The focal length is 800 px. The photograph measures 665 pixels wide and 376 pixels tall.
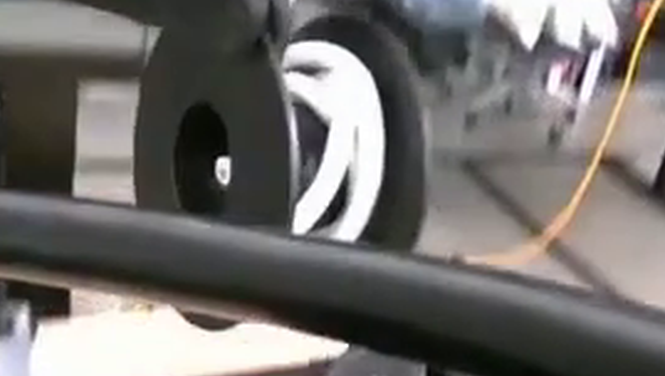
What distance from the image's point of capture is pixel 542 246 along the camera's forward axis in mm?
2719

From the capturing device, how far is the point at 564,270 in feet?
8.474

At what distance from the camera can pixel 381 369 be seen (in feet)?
0.270

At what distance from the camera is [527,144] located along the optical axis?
3572 mm

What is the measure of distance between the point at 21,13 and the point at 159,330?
1.282 ft

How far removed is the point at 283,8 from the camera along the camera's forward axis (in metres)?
0.146

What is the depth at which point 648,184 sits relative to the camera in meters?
3.345

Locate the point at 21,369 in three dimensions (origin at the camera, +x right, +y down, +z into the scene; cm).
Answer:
(-25.7, 15.0, 65.9)

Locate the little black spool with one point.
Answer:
(211, 144)

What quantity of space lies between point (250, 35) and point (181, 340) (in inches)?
25.12

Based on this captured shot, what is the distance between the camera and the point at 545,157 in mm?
3452

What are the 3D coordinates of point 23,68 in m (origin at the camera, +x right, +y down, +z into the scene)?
(-0.320, -0.124, 0.832)

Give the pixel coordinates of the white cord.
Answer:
(349, 122)

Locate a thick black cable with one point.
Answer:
[577, 332]

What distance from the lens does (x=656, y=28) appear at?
2432mm
